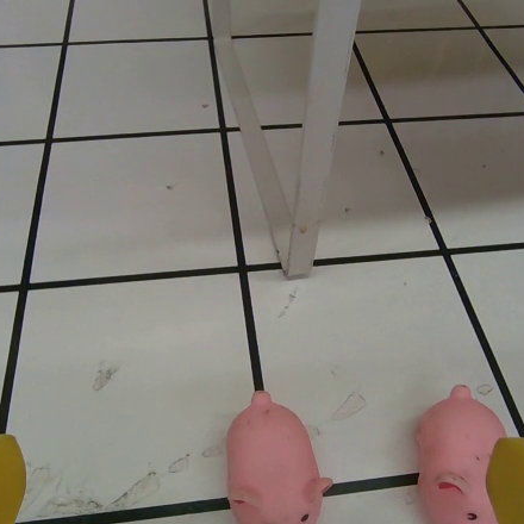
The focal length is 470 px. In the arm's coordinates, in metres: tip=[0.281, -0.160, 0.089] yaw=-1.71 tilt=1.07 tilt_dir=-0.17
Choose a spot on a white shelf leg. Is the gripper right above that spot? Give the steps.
White shelf leg: at (311, 143)
Where the gripper would land: (244, 512)
Gap right in the picture ≈ 0.019 m
Gap up in the picture ≈ 0.102 m
Picture right, in the arm's axes = (cos(yaw), sin(yaw)) = (cos(-1.71), sin(-1.71)) = (-0.139, -0.990)
Picture up, in the arm's axes = (-sin(yaw), cos(yaw)) = (0.990, -0.139)
Move = gap right * picture right + gap up * picture up = 0.019 * (-0.139, -0.990) + 0.102 * (0.990, -0.139) = (0.098, -0.033) m
New position = tip + move = (0.281, -0.160) + (0.098, -0.033) = (0.379, -0.193) m
Length of the move = sqrt(0.098^2 + (-0.033)^2) = 0.103 m
Lined up (within 0.02 m)? 0.103 >= 0.02, so no
